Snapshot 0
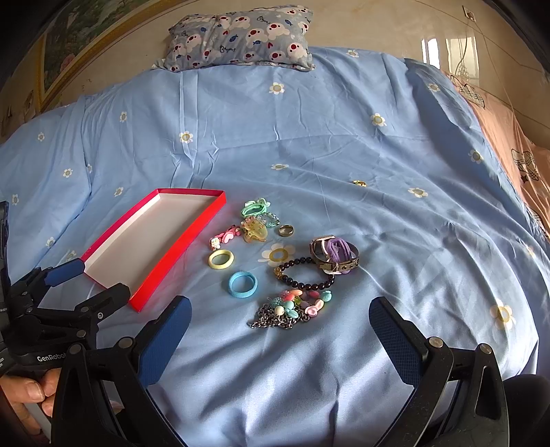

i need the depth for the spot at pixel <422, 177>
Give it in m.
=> Maybe 0.44 meters.
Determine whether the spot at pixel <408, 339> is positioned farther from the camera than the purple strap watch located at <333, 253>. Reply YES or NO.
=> NO
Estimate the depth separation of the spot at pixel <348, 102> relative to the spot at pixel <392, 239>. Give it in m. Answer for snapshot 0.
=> 0.25 meters behind.
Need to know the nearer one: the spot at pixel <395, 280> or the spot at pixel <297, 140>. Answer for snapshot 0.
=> Pretty sure it's the spot at pixel <395, 280>.
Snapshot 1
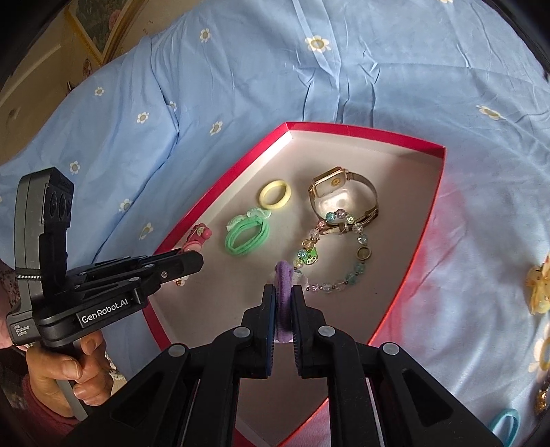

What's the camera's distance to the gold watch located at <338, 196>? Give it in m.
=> 0.19 meters from the camera.
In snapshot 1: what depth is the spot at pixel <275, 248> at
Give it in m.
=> Close to 0.18 meters.
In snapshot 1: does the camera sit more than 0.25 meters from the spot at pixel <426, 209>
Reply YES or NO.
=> NO
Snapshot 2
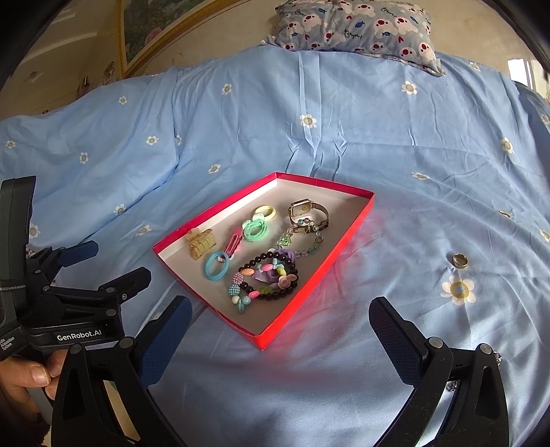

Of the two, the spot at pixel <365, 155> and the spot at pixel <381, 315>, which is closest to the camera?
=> It's the spot at pixel <381, 315>.
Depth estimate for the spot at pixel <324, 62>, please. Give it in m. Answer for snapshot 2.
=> That's 0.46 meters.
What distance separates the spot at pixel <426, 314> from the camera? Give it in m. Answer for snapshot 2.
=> Maybe 0.15 meters.
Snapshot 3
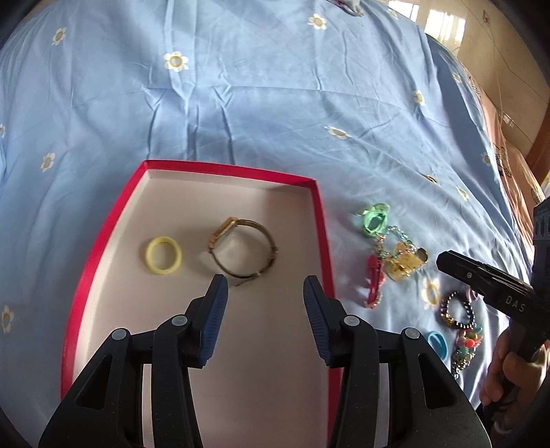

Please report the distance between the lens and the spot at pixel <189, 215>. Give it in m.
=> 0.21 meters from the camera.
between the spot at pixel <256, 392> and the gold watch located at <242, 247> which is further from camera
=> The gold watch located at <242, 247> is deeper.
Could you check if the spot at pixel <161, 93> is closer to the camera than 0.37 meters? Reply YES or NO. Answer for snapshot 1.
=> NO
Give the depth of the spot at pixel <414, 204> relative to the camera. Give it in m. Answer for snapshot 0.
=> About 0.31 meters from the camera.
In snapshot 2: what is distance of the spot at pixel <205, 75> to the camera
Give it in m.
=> 0.61 meters.
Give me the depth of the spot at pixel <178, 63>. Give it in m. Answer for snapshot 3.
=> Estimated at 0.27 meters.
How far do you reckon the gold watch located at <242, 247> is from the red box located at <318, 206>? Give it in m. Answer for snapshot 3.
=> Estimated: 0.09 meters.
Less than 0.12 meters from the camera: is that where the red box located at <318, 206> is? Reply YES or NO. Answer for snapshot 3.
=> NO
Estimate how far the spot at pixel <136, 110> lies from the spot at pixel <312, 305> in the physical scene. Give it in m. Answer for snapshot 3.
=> It's about 0.40 meters.
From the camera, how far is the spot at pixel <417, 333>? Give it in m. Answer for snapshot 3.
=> It's roughly 0.06 meters from the lens.
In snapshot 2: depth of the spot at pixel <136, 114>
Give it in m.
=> The depth is 0.63 meters.
